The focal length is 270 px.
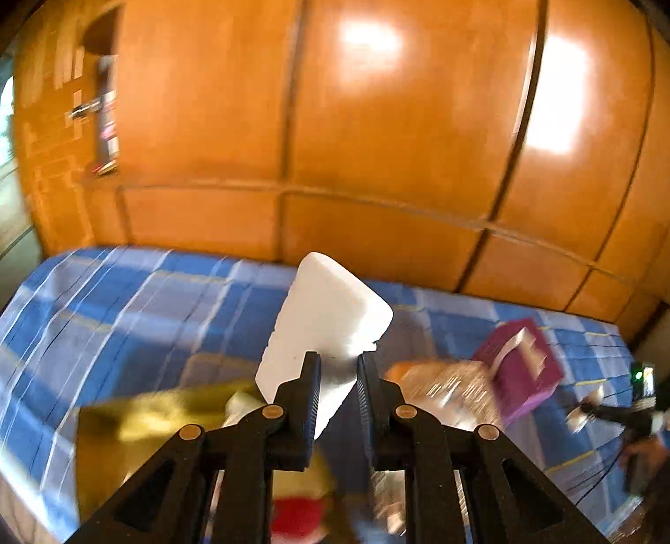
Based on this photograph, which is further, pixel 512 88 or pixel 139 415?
pixel 512 88

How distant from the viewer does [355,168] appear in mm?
421

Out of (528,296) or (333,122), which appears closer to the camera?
(333,122)

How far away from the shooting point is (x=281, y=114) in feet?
1.215

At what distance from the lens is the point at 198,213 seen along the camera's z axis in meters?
0.479

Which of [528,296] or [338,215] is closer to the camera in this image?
[338,215]

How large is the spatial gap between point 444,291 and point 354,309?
492mm

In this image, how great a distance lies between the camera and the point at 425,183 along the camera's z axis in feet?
1.393

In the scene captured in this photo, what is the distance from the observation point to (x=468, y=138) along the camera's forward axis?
14.54 inches

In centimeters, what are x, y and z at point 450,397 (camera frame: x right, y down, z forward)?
(11.2, 11.9, 22.4)

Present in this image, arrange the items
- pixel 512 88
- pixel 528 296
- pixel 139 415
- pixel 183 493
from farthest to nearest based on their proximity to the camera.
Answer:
1. pixel 528 296
2. pixel 512 88
3. pixel 139 415
4. pixel 183 493

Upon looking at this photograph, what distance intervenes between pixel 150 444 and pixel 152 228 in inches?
17.78

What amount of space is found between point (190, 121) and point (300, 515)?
562mm

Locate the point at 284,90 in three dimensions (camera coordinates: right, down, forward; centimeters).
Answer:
(-7.7, -28.3, 34.6)

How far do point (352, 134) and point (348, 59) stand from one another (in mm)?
126

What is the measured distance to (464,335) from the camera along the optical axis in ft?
1.451

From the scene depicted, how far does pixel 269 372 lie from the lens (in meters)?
0.148

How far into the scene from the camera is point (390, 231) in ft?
1.590

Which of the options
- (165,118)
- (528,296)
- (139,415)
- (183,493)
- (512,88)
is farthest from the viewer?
(528,296)

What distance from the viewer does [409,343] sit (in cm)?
41.2

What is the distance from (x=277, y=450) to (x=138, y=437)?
0.319 m

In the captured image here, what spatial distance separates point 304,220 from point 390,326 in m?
0.239

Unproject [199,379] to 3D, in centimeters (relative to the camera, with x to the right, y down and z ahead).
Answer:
(-18.2, 14.1, 31.0)
